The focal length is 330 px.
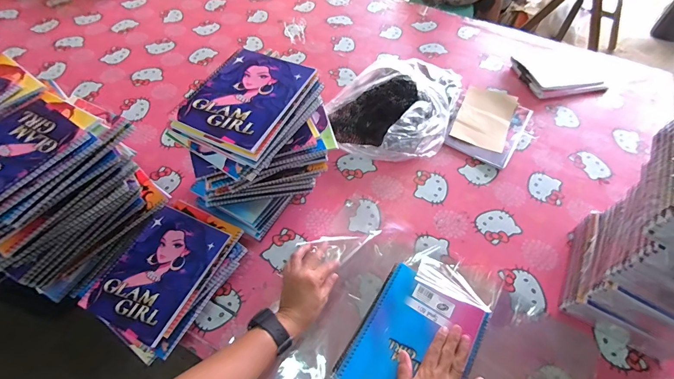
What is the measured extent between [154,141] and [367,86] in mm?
522

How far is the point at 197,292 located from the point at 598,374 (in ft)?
2.106

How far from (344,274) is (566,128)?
0.680m

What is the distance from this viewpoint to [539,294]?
1.928 ft

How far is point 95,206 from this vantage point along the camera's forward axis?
513 mm

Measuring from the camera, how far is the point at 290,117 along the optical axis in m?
0.515

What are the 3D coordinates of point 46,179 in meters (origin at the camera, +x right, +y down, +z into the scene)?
(-0.386, -0.014, 0.442)

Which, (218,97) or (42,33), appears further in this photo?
(42,33)

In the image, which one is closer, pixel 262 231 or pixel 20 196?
pixel 20 196

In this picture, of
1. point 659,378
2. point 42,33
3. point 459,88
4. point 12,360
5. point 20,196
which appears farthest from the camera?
point 12,360

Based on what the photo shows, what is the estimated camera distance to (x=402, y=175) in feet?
2.402

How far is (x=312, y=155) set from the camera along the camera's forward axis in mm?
559

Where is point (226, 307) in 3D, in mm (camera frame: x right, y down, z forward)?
(-191, 202, 572)

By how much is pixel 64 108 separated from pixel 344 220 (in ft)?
1.630

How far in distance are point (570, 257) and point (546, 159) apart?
9.67 inches

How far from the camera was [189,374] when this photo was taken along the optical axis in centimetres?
39.6

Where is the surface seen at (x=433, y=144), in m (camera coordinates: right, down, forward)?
(0.219, -0.101, 0.752)

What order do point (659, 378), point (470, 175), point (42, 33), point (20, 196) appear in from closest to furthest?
point (20, 196) → point (659, 378) → point (470, 175) → point (42, 33)

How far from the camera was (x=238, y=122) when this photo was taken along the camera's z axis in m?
0.492

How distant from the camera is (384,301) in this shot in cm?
51.5

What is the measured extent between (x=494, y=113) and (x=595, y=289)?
47.4 centimetres

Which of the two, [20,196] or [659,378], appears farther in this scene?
[659,378]

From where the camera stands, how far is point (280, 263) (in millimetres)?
618
